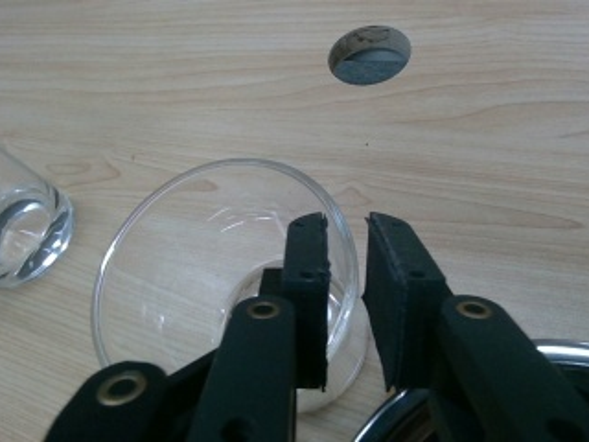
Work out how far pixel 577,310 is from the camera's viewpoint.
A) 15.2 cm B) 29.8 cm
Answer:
A
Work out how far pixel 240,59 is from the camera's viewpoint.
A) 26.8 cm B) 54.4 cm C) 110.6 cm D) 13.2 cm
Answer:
A
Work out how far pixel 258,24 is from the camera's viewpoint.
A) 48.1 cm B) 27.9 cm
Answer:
B
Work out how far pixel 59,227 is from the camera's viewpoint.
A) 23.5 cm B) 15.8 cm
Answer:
A
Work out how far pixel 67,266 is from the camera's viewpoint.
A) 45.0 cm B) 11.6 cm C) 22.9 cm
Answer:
C
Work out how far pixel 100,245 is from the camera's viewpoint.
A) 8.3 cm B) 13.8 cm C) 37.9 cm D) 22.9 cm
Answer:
D
